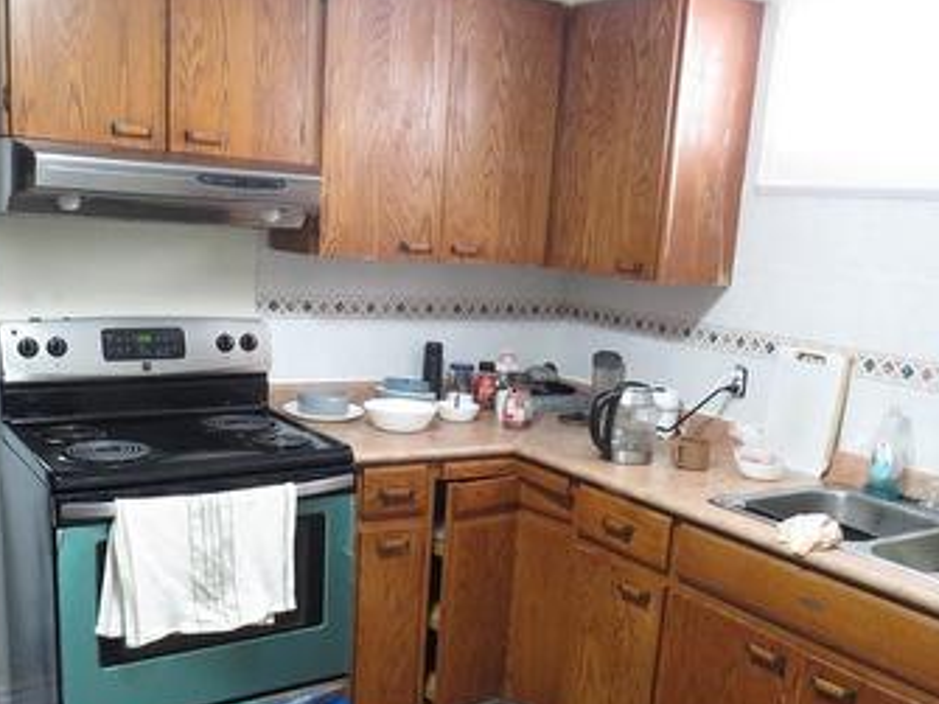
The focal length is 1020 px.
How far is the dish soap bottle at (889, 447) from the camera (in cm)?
255.9
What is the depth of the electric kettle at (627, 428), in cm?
271.1
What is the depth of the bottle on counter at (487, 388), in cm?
330.5
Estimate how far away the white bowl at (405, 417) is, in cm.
286.1
